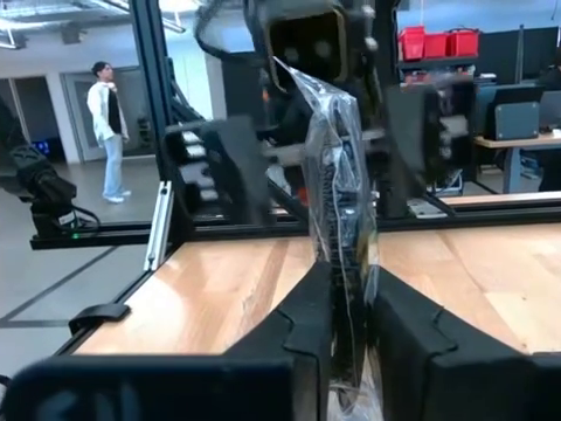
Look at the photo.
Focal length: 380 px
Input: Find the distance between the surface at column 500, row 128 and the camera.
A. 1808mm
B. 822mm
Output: A. 1808mm
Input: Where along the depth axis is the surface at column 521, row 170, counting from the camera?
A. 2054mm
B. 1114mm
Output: A. 2054mm
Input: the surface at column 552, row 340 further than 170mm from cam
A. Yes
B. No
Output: A. Yes
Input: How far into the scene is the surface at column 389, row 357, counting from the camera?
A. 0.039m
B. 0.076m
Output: B. 0.076m
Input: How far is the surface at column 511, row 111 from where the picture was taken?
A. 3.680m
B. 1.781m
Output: B. 1.781m
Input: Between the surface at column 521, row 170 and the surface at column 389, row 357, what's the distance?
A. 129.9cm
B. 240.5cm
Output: B. 240.5cm
